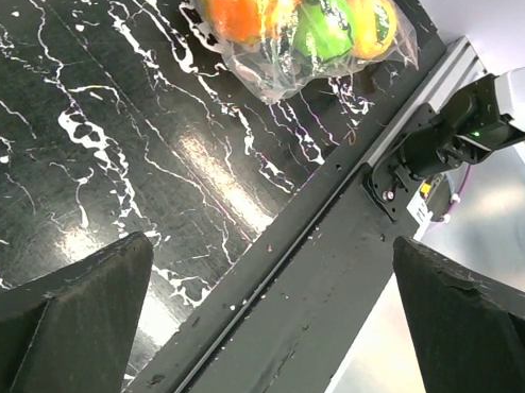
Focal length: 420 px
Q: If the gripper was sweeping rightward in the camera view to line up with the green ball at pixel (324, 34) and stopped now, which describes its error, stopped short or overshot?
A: stopped short
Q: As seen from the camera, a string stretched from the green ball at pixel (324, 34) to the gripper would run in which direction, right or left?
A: left
